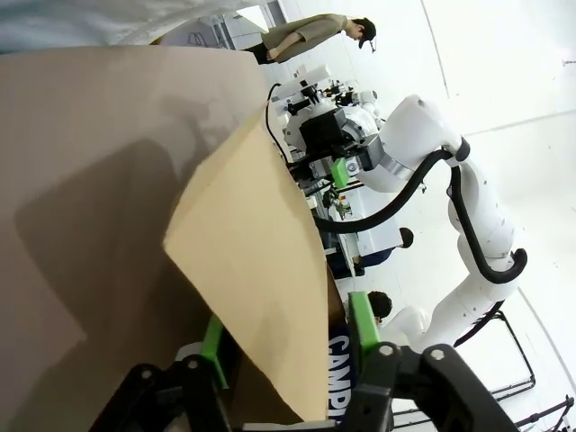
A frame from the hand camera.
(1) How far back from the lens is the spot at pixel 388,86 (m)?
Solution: about 3.433 meters
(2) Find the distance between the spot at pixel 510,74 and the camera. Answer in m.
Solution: about 3.050 meters
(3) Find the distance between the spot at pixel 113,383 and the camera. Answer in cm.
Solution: about 13.5 centimeters
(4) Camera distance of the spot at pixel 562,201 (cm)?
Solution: about 337.5 centimeters
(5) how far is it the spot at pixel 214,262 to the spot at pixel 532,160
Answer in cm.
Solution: about 482.4 centimeters
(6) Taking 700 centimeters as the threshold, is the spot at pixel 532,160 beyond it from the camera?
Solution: no
